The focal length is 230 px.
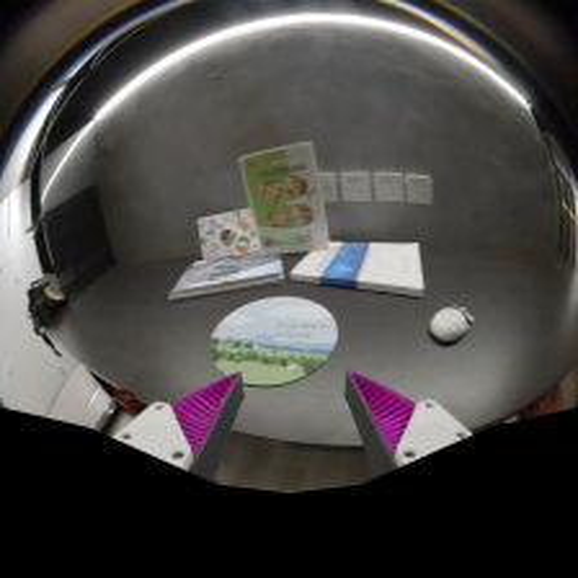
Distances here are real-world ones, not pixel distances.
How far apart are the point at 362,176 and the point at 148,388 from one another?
0.723m

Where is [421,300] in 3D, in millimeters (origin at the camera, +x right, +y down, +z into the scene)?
(268, 25, 401)

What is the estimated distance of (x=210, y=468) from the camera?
70mm

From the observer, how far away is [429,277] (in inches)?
18.65

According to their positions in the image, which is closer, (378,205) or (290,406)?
(290,406)

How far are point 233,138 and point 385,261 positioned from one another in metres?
0.594

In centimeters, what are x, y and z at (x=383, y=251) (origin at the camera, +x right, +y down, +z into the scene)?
(24.9, -9.8, 56.0)

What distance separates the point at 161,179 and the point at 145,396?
0.783m

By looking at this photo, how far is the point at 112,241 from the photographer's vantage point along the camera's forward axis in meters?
0.905

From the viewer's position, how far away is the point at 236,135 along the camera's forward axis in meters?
0.585

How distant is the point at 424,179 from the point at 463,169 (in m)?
0.169

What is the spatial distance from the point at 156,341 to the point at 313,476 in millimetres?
995

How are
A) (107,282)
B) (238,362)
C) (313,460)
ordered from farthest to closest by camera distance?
1. (313,460)
2. (107,282)
3. (238,362)

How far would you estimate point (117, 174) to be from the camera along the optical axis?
2.321ft

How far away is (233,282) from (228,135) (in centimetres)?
48.9

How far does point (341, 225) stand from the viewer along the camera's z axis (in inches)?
26.52

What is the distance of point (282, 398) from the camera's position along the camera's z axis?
0.867ft

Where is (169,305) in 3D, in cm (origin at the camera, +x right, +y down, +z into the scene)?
(-30.5, 4.4, 51.5)

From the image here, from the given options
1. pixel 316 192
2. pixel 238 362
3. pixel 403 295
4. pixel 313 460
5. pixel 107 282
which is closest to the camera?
pixel 238 362

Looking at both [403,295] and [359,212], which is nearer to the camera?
[403,295]

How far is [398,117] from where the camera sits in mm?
456

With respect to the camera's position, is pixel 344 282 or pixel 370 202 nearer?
pixel 344 282

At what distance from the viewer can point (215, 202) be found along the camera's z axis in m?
0.717
